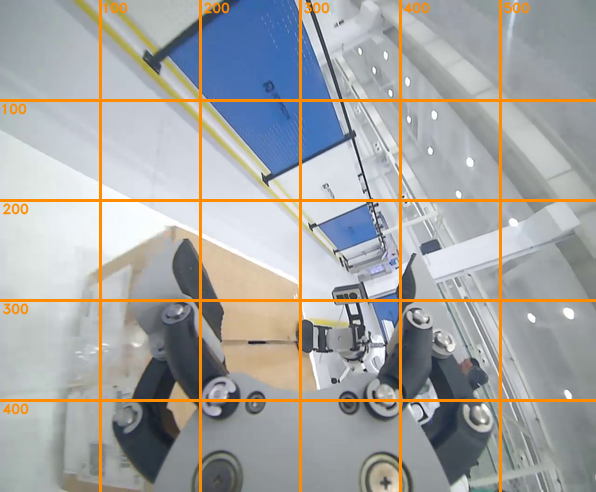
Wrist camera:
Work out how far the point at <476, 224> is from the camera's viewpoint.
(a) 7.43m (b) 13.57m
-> a
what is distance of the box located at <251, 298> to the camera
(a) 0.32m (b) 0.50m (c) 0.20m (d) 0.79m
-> a
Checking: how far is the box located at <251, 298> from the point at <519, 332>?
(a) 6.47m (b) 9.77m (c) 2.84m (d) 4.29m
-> b
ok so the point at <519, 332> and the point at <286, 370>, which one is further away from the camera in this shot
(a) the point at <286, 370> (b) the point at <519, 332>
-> b
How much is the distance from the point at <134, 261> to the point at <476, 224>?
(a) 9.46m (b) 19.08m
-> a
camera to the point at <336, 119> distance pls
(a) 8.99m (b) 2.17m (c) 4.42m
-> b
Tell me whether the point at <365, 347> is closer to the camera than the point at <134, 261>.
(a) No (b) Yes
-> a
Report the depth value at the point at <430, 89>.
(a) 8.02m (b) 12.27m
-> a
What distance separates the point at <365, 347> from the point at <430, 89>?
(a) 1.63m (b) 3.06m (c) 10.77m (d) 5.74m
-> c
